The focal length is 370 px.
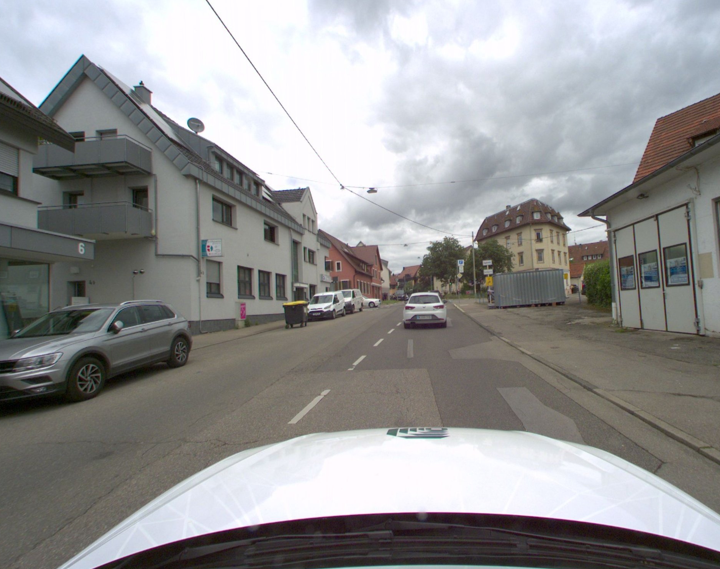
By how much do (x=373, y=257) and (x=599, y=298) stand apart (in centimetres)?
4273

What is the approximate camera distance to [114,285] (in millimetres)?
18363

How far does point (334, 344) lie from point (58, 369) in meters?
6.39

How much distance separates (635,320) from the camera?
34.4 feet

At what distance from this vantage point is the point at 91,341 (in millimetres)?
7014

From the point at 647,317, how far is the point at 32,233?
16473mm

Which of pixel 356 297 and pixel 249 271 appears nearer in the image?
pixel 249 271

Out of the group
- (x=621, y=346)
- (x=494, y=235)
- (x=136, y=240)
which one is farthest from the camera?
(x=494, y=235)

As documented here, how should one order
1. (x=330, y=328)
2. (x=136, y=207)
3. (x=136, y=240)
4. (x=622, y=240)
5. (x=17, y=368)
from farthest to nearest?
(x=136, y=207)
(x=136, y=240)
(x=330, y=328)
(x=622, y=240)
(x=17, y=368)

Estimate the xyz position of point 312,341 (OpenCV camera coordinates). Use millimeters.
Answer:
(-1456, 1843, 12442)

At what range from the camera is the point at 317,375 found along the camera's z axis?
24.3 feet

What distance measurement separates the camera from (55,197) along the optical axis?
753 inches

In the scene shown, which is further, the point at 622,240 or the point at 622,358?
the point at 622,240

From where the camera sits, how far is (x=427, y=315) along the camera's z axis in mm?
13899

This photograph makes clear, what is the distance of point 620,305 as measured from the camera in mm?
11321

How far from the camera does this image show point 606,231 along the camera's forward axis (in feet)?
37.8

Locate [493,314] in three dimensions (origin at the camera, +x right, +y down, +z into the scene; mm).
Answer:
(7206, 1600, 19049)

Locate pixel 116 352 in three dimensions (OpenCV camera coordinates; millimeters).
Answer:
(-4378, 1230, 7535)

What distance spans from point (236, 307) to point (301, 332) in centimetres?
614

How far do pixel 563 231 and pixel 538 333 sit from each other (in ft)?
194

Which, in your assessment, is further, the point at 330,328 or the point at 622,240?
the point at 330,328

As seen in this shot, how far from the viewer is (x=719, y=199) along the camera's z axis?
7330 millimetres

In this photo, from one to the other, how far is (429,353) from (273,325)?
48.1 feet
